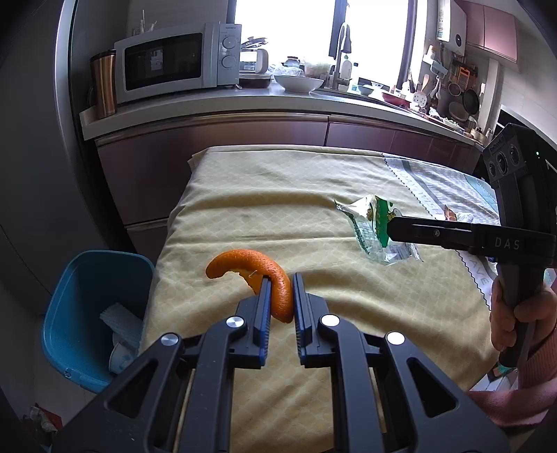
Which has the lower depth value, the spot at pixel 429,98 or the spot at pixel 435,176? -> spot at pixel 435,176
Looking at this photo, what's the depth of the spot at pixel 376,97 in mm? A rough figure will do. Number only. -> 1096
The spot at pixel 401,350 vs the spot at pixel 315,215: is the first one nearer the camera? -> Yep
